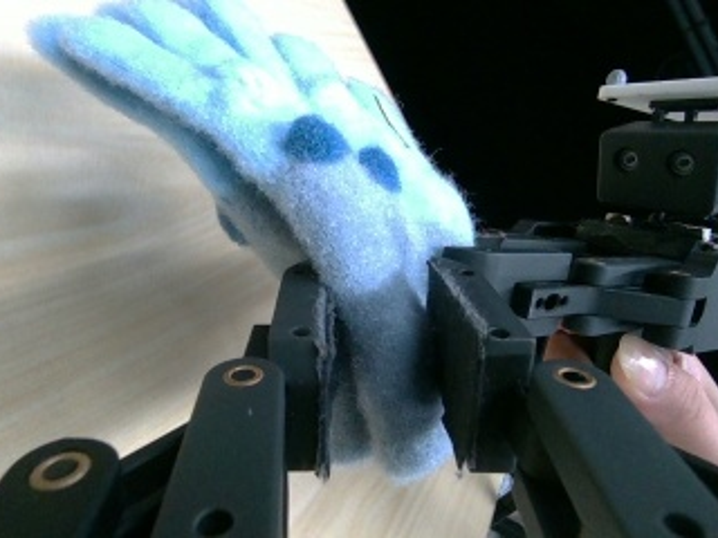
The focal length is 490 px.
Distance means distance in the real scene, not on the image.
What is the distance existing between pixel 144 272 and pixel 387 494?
146 millimetres

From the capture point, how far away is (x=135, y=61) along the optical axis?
85 millimetres

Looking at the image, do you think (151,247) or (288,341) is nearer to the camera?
(288,341)

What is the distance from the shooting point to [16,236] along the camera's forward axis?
0.434 feet

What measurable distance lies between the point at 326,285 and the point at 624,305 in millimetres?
93

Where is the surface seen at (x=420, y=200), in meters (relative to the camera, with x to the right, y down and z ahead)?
(0.014, -0.015, 0.109)

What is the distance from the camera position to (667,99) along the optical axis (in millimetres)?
189

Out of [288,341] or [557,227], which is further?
[557,227]

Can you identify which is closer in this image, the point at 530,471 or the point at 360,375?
the point at 530,471

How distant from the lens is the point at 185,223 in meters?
0.187

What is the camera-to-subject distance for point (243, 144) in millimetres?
86

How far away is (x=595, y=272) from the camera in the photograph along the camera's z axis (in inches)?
5.30

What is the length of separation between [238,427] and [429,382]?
1.88 inches

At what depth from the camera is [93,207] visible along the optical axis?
156 millimetres

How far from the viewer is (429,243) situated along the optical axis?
0.113 metres

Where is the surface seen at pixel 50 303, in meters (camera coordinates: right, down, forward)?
(-0.087, 0.010, 0.133)

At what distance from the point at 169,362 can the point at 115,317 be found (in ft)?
0.074

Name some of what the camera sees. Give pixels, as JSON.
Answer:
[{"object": "glove", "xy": [310, 167]}]
